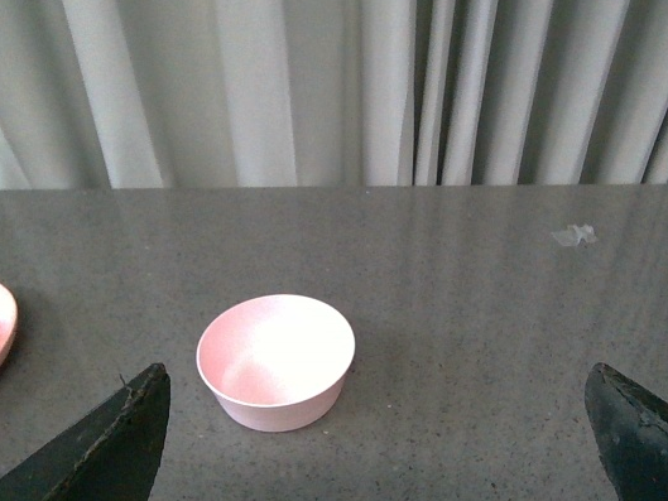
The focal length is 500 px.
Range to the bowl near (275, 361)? 41.7 centimetres
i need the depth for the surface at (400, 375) 40.8 centimetres
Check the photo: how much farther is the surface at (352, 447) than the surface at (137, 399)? 26.6 centimetres
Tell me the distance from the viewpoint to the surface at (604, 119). 67.5 centimetres
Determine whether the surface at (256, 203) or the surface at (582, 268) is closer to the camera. the surface at (582, 268)
